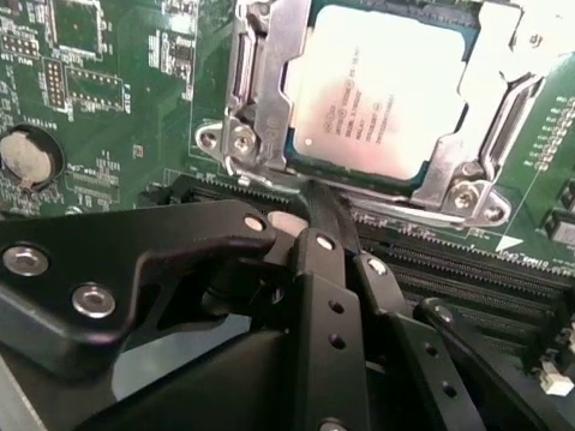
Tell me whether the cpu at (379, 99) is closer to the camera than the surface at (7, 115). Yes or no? Yes.
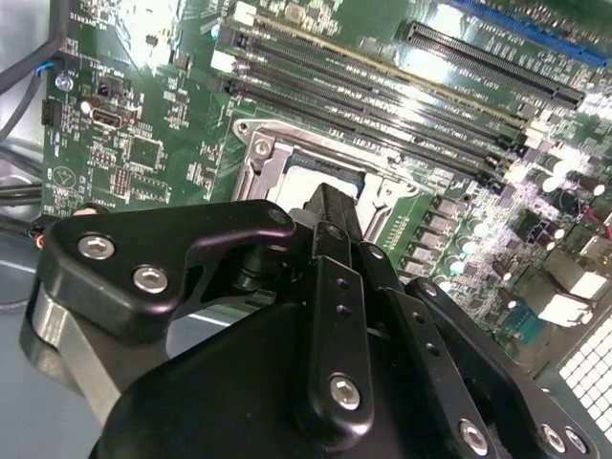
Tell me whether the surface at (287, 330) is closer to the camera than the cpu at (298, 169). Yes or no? Yes.
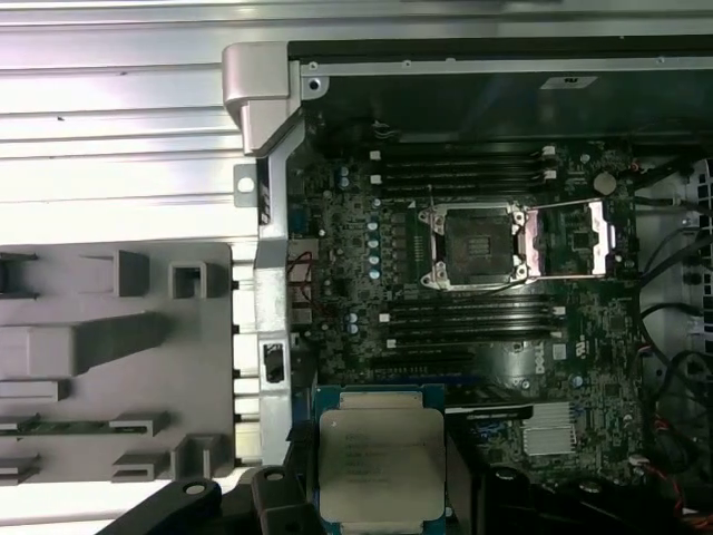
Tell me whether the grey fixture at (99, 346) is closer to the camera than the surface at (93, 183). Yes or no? Yes.
